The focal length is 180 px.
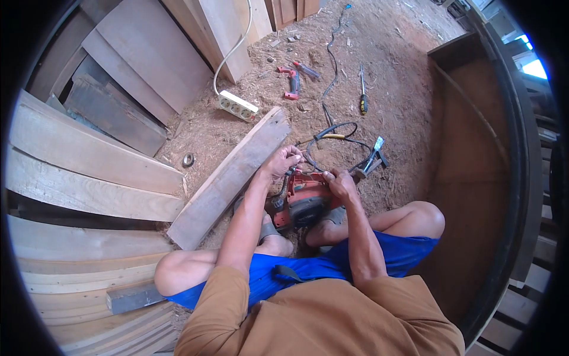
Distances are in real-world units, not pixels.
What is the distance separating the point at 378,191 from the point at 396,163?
169 mm

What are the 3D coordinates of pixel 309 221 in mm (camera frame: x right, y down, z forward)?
(78, 127, 561)

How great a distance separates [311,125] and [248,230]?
18.38 inches

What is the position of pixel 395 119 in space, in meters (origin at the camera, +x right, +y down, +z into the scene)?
(0.549, -0.304, 0.748)

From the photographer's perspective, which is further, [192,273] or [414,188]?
[414,188]

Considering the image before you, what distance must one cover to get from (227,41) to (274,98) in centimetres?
29.0

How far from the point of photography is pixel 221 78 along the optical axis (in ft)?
2.073

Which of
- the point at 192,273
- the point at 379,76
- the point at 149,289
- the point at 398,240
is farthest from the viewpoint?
the point at 379,76

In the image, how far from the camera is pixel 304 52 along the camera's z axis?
693 millimetres

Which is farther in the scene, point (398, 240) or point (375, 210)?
point (375, 210)

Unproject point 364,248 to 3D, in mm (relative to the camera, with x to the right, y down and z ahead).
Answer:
(185, 156, 375)

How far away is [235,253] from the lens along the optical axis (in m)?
0.363

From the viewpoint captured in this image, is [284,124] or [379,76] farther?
[379,76]

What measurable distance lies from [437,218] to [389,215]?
142 mm

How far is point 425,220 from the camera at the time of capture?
347 mm

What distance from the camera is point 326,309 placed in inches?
9.63

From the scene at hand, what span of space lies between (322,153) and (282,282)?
0.481 metres

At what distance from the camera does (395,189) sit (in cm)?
72.3

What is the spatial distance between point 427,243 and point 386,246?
4.77 inches

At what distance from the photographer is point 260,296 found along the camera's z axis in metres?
0.371

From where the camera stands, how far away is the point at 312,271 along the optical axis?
0.413 metres

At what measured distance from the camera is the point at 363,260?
36.4 centimetres

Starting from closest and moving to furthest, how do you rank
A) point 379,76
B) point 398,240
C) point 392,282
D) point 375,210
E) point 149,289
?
point 392,282 < point 398,240 < point 149,289 < point 375,210 < point 379,76
